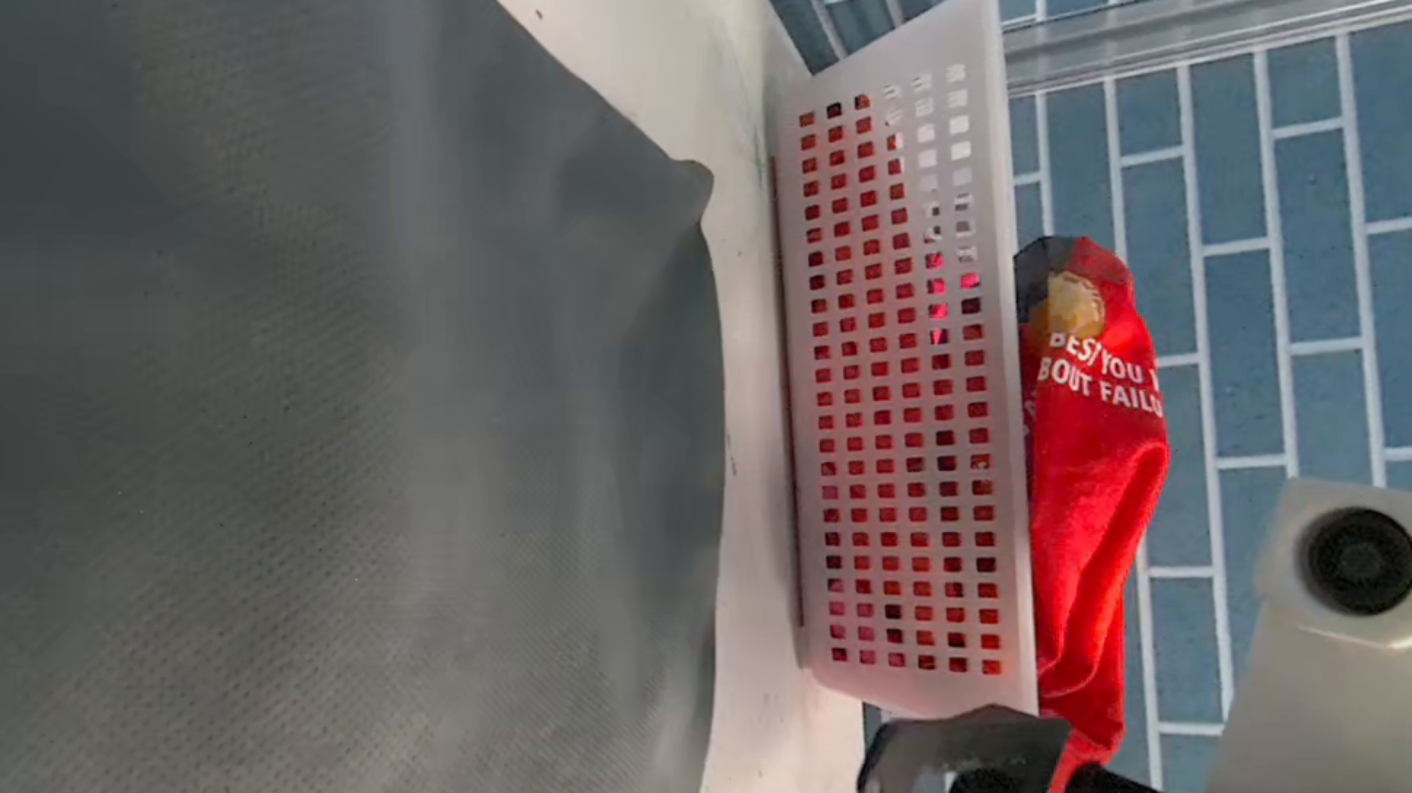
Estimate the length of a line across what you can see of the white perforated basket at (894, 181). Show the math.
True size ≈ 10.5 cm
Edges: (786, 353), (1015, 341)
Apparent size = sqrt((1015 - 786)^2 + (353 - 341)^2) = 229 px
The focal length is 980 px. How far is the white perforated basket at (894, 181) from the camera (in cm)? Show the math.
Distance = focal length * true size / apparent size = 980 * 10.5 / 229 = 44.9 cm
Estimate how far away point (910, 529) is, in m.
0.46
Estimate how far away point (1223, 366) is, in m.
0.65
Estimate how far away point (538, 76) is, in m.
0.25
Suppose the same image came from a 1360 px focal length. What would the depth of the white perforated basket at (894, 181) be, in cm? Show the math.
Distance = focal length * true size / apparent size = 1360 * 10.5 / 229 = 62.4 cm
